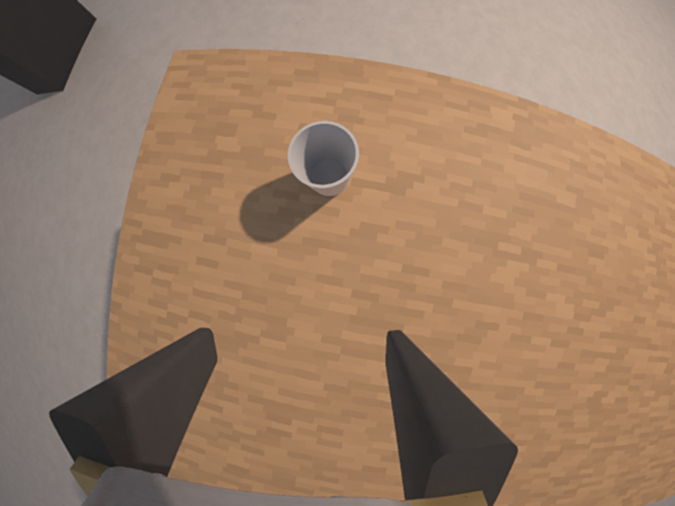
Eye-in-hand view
### With a tolerance of 50 mm, is the gripper pointed at the cup near (323, 156)?
no

### What's nearer the fingertips, pixel (207, 301) or pixel (333, 266)?
pixel (333, 266)

### how much further forward from the jaw tips to pixel (446, 256)
No need to be exact.
293 mm

### What is the distance between the camera and the cup near (323, 156)? No need to be exact.
416 mm

